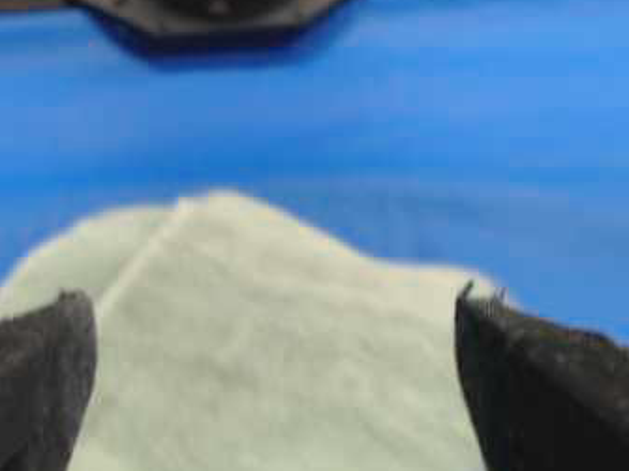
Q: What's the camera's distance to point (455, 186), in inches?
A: 21.9 in.
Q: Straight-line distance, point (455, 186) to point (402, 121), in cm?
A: 4.9 cm.
